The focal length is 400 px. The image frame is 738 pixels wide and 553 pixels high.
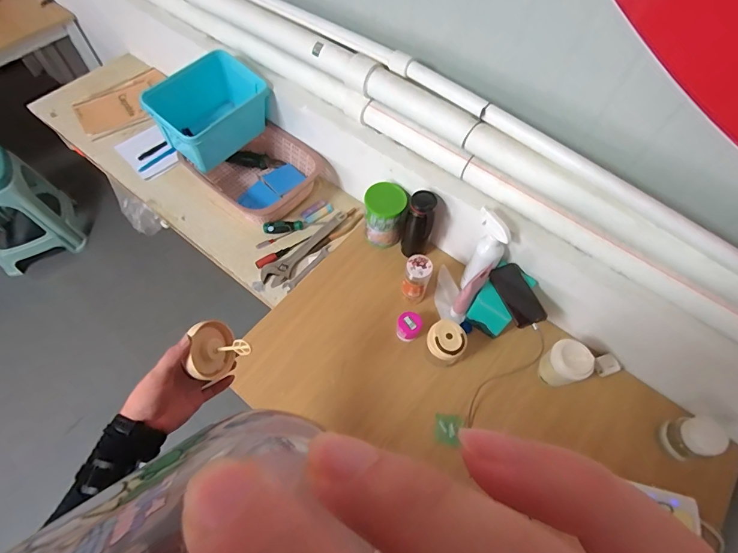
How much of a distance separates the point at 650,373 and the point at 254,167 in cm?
117.4

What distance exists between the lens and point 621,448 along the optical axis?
2.746 ft

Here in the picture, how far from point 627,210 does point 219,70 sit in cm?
103.1

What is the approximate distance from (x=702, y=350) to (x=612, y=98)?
52.0 centimetres

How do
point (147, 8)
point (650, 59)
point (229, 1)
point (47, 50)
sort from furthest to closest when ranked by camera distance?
1. point (47, 50)
2. point (147, 8)
3. point (229, 1)
4. point (650, 59)

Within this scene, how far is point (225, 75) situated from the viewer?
1083 millimetres

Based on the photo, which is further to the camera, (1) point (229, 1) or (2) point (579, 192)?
(1) point (229, 1)

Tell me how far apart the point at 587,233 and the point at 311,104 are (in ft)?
2.394

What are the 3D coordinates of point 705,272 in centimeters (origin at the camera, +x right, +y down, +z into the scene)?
(57.0, -0.7, 67.2)

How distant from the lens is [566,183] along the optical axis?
72.9 centimetres

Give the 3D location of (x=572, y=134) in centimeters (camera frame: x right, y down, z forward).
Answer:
(40.9, -28.6, 79.9)

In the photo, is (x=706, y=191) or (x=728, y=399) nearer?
(x=706, y=191)

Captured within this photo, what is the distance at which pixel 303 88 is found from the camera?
1030 mm

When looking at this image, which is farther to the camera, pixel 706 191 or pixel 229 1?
pixel 229 1

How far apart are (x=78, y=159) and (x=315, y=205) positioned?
182.4cm

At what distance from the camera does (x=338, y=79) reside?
94.8 centimetres

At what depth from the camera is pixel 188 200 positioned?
1137 mm

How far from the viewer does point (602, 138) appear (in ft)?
2.545

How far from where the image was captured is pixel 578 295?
2.801ft

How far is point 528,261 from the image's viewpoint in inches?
34.38

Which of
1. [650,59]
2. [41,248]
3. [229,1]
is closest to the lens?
[650,59]

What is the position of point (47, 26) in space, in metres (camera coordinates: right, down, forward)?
(-1.223, -0.953, 1.512)

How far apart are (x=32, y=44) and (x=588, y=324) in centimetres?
211.6
